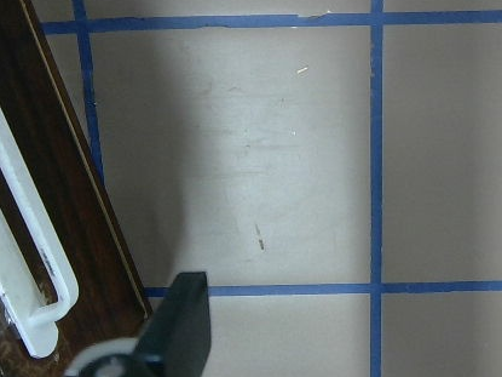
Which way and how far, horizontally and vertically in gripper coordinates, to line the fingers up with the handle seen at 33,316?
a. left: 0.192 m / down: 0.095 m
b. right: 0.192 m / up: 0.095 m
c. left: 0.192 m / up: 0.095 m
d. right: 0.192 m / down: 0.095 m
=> a. left: 0.192 m / down: 0.095 m
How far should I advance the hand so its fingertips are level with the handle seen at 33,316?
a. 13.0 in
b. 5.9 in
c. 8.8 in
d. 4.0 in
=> b. 5.9 in
